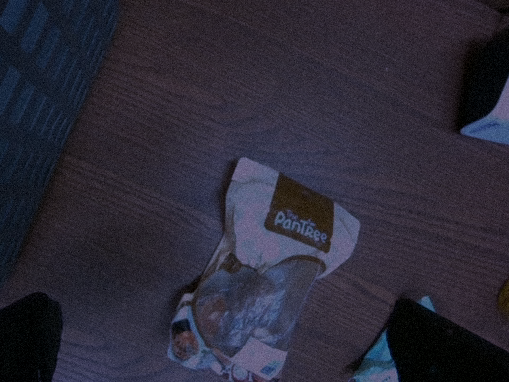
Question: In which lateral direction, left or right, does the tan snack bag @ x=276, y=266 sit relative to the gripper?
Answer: Right

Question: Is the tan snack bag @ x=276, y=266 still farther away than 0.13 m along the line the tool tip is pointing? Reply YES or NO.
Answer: YES

